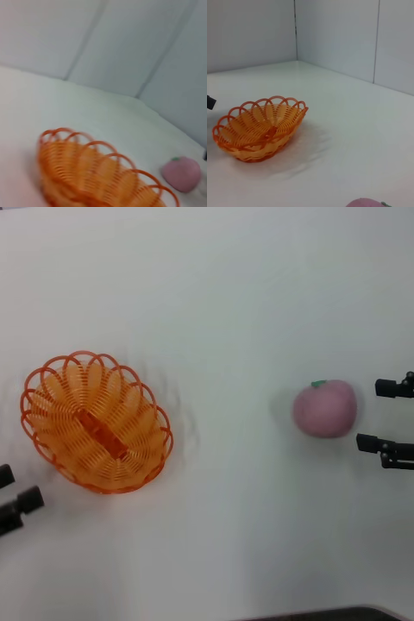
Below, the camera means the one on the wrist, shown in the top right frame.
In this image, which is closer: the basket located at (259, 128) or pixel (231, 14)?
the basket located at (259, 128)
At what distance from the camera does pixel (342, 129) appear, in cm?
46.1 centimeters
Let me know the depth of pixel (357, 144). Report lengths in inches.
16.2 inches
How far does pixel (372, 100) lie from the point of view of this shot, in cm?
59.3 centimeters
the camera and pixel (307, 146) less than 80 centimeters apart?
yes
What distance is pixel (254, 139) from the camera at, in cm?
41.3 centimeters
